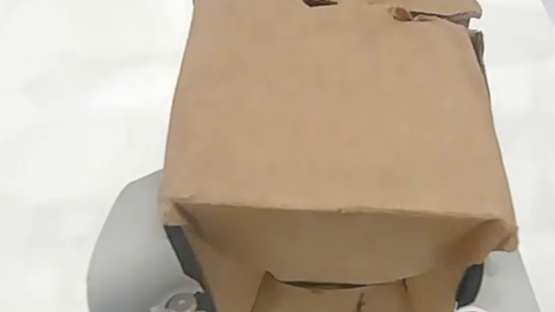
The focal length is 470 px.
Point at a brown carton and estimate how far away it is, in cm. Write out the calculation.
Location: (333, 184)
Opposite edges: (164, 168), (509, 199)
Apparent span = √((509 - 164)² + (199 - 168)²) = 346 px
Actual span ≈ 7.0 cm
Depth = focal length × actual span / apparent span = 470 × 7.0 / 346 = 9.5 cm
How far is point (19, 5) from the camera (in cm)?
37.2
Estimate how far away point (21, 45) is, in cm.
34.1
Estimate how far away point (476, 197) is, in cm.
9.6
